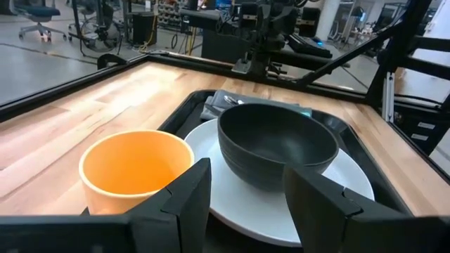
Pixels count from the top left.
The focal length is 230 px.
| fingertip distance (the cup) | 0.147m |
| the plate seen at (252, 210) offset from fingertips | right 0.016m, down 0.108m, forward 0.100m |
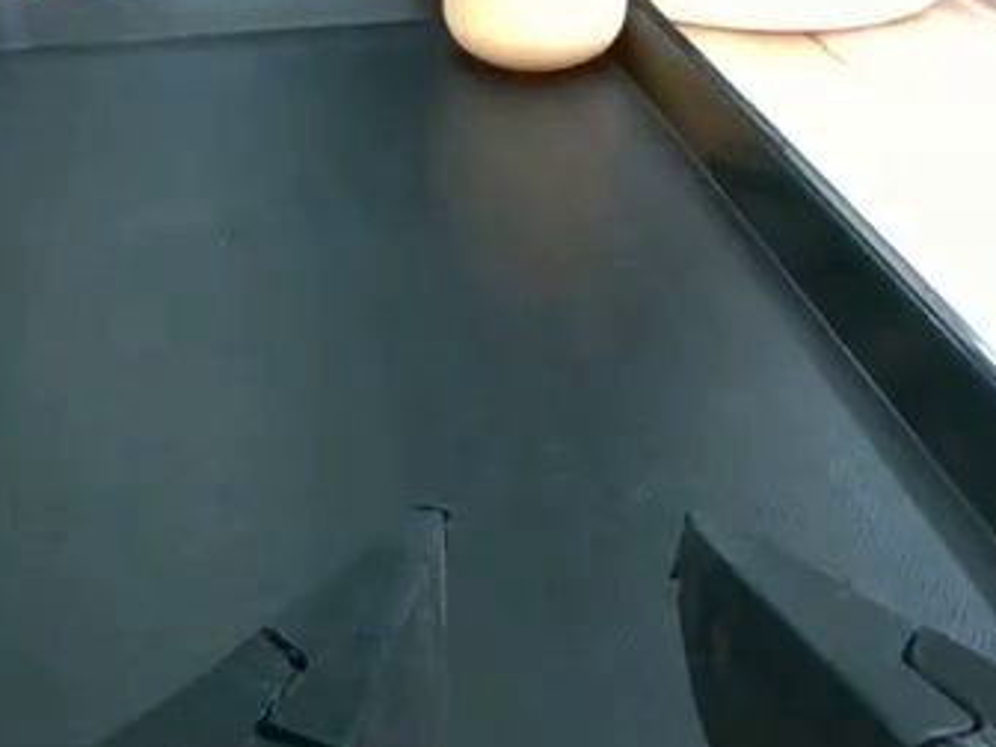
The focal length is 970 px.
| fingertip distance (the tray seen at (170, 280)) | 0.235m |
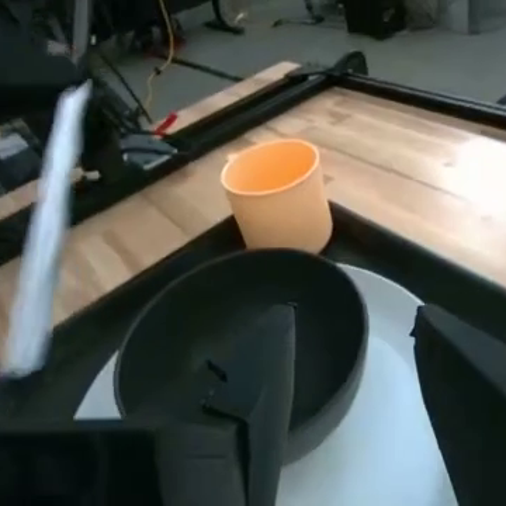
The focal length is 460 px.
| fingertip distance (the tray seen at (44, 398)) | 0.351m |
